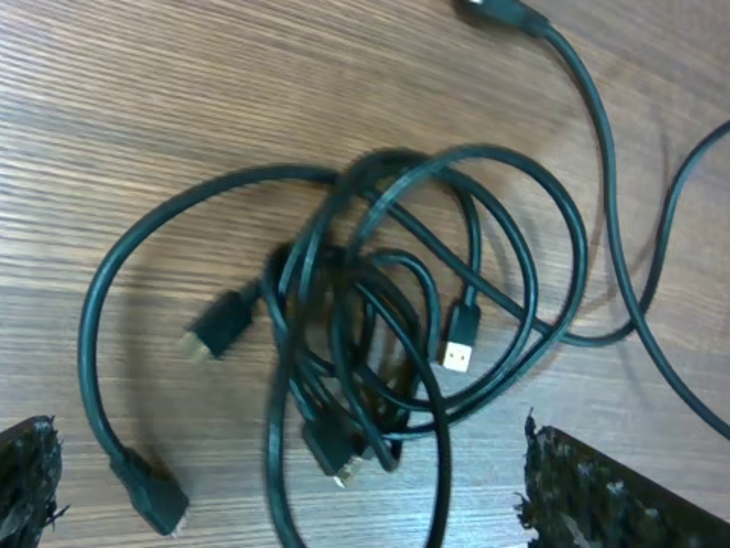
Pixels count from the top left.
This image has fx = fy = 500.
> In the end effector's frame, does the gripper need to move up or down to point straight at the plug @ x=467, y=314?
down
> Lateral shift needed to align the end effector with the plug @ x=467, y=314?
right: 7.7 cm
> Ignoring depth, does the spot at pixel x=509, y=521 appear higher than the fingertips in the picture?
no
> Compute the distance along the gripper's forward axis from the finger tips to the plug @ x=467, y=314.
12.4 cm
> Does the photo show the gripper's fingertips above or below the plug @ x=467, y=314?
below
